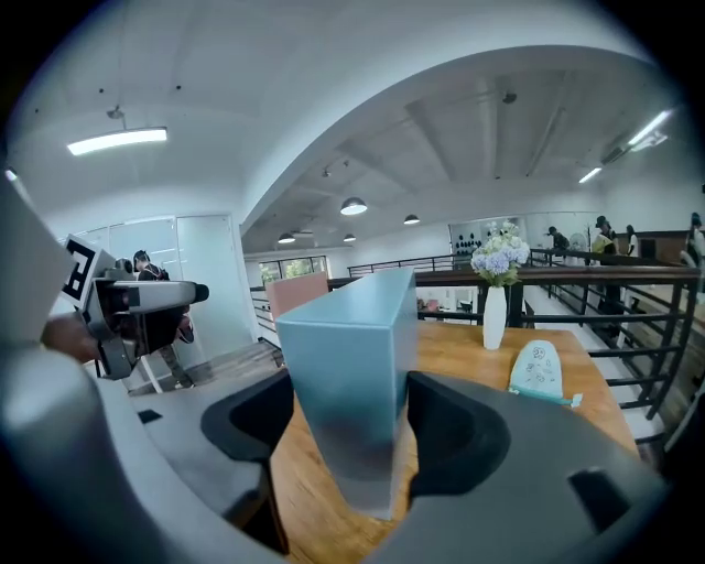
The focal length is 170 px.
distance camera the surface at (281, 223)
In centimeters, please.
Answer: ~551.0 cm.
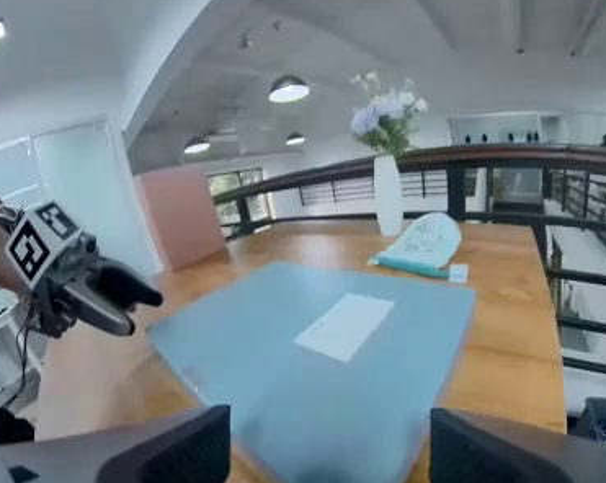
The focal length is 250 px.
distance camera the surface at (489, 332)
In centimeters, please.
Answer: ~21.4 cm.
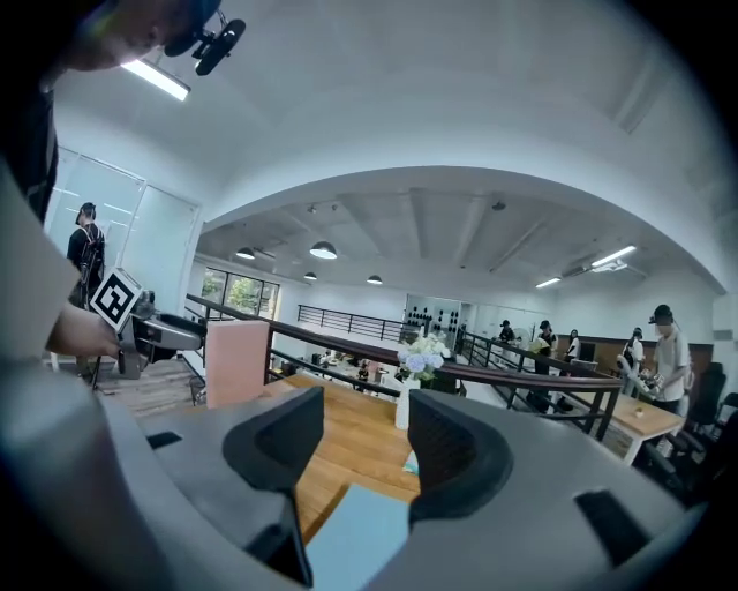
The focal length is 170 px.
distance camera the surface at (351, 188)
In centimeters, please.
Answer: ~125.1 cm.
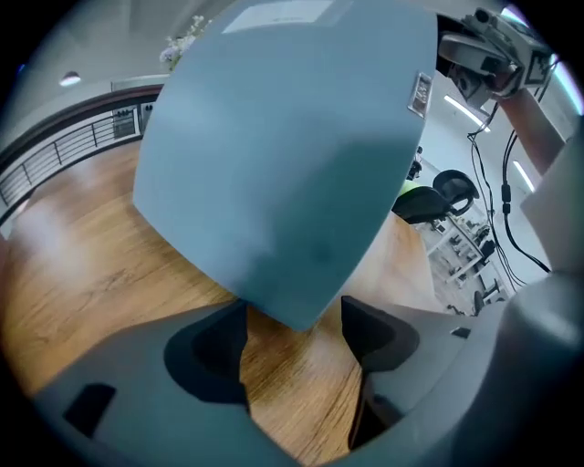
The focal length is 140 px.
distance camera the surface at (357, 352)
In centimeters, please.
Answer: ~6.1 cm.
